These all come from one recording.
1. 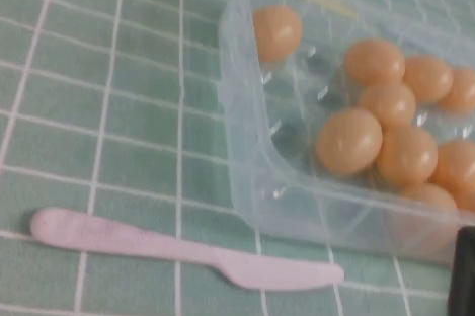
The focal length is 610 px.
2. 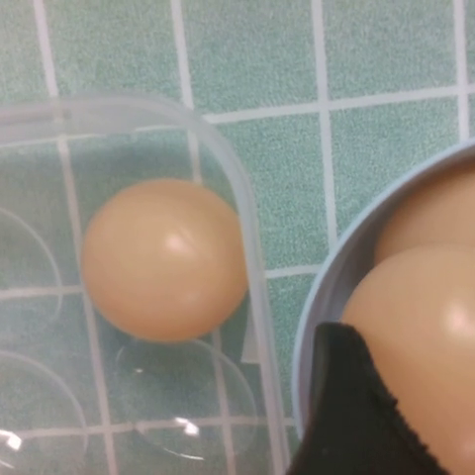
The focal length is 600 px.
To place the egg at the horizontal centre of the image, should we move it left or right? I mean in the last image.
Right

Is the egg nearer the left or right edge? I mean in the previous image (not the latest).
Right

